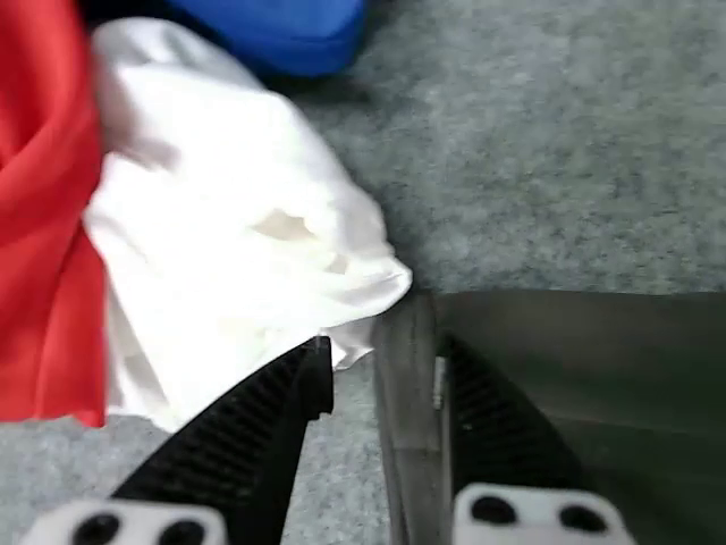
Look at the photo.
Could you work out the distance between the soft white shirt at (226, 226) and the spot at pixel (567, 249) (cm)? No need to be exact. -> 12
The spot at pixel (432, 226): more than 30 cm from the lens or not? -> no
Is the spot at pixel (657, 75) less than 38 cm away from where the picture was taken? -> yes
